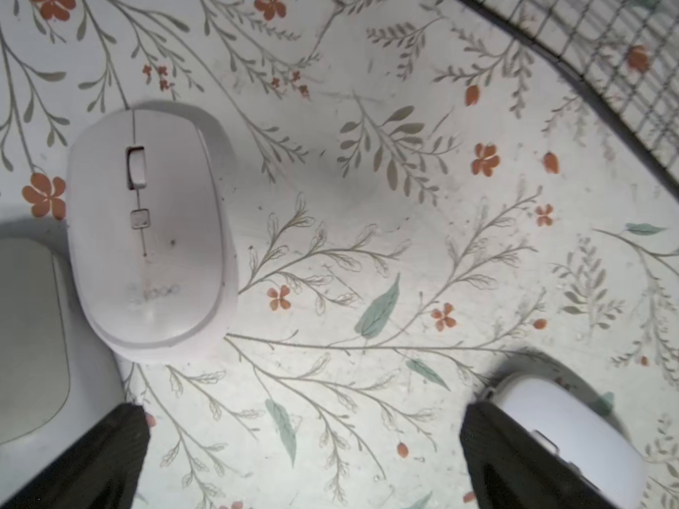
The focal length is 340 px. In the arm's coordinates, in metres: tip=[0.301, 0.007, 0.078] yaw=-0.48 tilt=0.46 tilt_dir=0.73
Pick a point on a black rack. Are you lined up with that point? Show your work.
Black rack: pixel (648, 11)
Where the gripper would land: (276, 333)
Offset right in the picture ~ 0.204 m
Offset up in the picture ~ 0.157 m
Picture right, in the arm's axes = (cos(yaw), sin(yaw)) = (cos(-0.48), sin(-0.48)) = (0.887, -0.462)
Picture up, in the arm's axes = (-sin(yaw), cos(yaw)) = (0.462, 0.887)
Move = offset right * picture right + offset up * picture up = 0.204 * (0.887, -0.462) + 0.157 * (0.462, 0.887) = (0.253, 0.045) m
Target = tip + move = (0.301, 0.007) + (0.253, 0.045) = (0.554, 0.052) m
Length of the move = sqrt(0.253**2 + 0.045**2) = 0.257 m
Lined up (within 0.02 m)? 0.257 >= 0.02, so no
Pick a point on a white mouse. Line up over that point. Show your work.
White mouse: pixel (149, 234)
Where the gripper would land: (276, 333)
Offset right in the picture ~ -0.053 m
Offset up in the picture ~ 0.047 m
Picture right, in the arm's axes = (cos(yaw), sin(yaw)) = (cos(-0.48), sin(-0.48)) = (0.887, -0.462)
Picture up, in the arm's axes = (-sin(yaw), cos(yaw)) = (0.462, 0.887)
Move = offset right * picture right + offset up * picture up = -0.053 * (0.887, -0.462) + 0.047 * (0.462, 0.887) = (-0.025, 0.066) m
Target = tip + move = (0.301, 0.007) + (-0.025, 0.066) = (0.276, 0.073) m
Length of the move = sqrt((-0.025)**2 + 0.066**2) = 0.071 m
Lined up before moving (within 0.02 m)? 0.071 >= 0.02, so no
